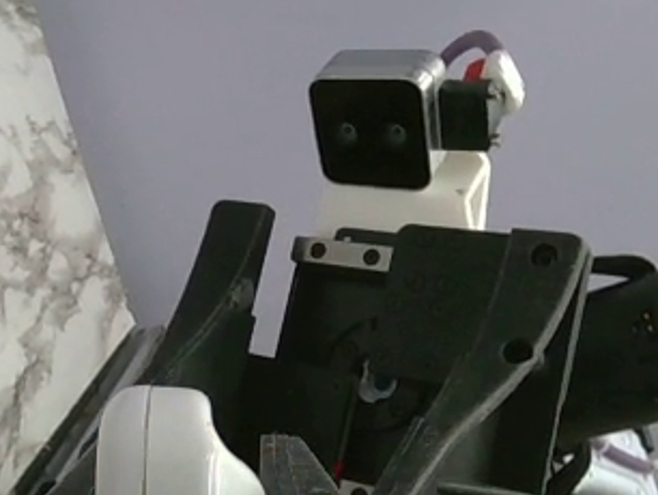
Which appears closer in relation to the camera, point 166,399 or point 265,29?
point 166,399

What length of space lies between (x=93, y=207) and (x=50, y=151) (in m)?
0.079

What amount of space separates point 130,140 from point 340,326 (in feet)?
1.664

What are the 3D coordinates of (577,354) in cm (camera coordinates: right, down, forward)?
(9.1, 4.0, 31.7)

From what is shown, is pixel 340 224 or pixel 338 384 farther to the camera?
pixel 340 224

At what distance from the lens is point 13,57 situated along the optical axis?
63.3cm

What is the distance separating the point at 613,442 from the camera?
0.514 metres

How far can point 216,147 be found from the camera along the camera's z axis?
753mm

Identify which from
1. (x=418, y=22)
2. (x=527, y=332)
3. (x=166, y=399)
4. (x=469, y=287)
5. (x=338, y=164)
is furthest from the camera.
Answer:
(x=418, y=22)

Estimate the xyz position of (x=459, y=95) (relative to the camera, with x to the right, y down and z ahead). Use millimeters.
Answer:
(41, -48, 287)

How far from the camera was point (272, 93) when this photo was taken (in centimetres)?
74.1

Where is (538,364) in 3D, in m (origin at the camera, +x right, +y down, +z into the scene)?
(0.059, 0.033, 0.242)

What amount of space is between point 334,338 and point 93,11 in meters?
0.529

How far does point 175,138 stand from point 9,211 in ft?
0.715

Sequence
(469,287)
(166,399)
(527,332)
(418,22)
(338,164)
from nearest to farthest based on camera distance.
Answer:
(166,399)
(527,332)
(469,287)
(338,164)
(418,22)

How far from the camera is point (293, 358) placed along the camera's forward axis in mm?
291

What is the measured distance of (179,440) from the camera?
9.6 centimetres

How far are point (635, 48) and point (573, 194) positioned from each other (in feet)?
0.409

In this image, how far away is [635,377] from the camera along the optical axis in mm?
312

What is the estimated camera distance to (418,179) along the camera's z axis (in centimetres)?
29.5

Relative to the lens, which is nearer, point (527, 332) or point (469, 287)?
point (527, 332)

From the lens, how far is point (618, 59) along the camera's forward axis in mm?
732

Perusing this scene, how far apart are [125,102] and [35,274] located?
8.63 inches
